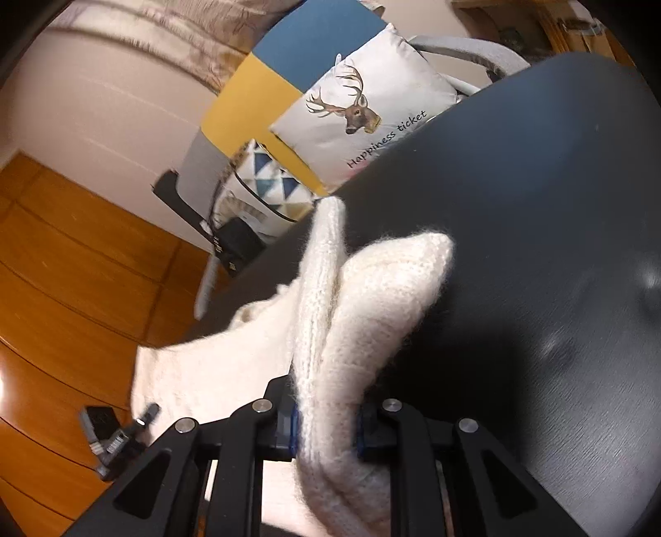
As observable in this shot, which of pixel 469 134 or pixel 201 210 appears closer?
pixel 469 134

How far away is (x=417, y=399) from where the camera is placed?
14.0 centimetres

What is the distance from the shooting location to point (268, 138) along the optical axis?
0.740 metres

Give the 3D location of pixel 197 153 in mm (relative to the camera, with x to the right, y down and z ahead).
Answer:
(-523, -546, 836)

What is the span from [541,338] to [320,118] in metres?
0.694

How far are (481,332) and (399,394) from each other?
0.065m

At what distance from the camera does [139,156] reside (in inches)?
37.80

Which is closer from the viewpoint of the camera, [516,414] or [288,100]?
[516,414]

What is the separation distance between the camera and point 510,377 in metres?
0.102

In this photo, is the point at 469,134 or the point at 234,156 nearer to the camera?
the point at 469,134

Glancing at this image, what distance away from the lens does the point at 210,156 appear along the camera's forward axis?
0.831 m

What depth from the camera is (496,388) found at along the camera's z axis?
0.346ft

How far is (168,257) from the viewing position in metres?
1.351

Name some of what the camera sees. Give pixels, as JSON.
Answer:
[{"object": "sweater", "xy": [364, 297]}]

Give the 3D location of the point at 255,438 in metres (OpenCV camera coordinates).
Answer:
(-0.021, 0.044, 0.063)

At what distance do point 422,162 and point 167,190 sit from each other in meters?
1.264

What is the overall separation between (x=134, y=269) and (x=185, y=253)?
14.72 inches

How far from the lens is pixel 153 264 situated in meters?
1.257
